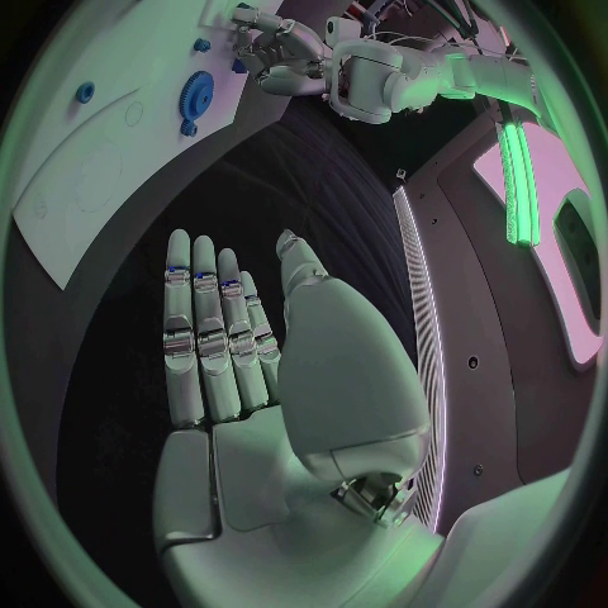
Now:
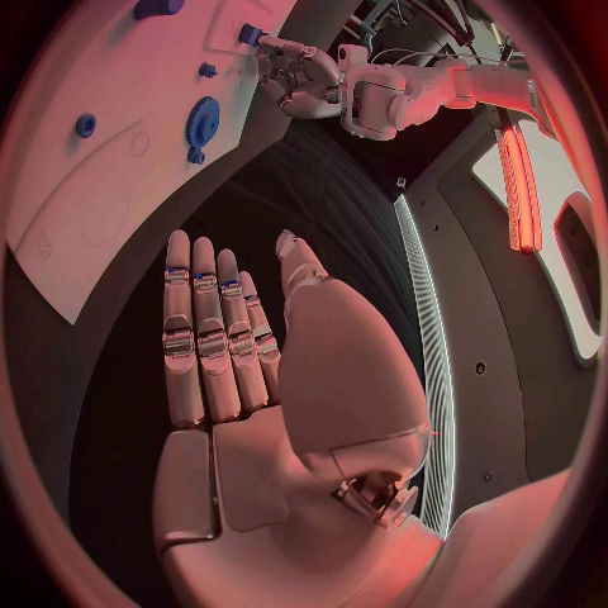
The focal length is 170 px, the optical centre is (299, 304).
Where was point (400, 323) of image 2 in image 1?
[396, 315]
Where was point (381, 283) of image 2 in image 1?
[377, 272]
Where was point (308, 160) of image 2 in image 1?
[307, 145]
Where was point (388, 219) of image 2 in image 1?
[386, 210]
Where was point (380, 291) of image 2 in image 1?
[375, 280]
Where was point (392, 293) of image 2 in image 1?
[387, 283]
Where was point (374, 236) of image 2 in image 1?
[371, 225]
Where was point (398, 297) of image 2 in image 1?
[393, 287]
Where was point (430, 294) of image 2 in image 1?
[426, 289]
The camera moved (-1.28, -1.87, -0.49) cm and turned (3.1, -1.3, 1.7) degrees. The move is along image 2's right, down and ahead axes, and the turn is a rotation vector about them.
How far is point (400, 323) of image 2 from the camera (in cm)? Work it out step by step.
In image 1: (396, 315)
Lens distortion: too large to triangulate
Depth by eye: about 117.9 cm
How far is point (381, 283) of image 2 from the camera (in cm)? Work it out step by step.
In image 1: (377, 272)
Lens distortion: too large to triangulate
Depth by eye: about 118.8 cm
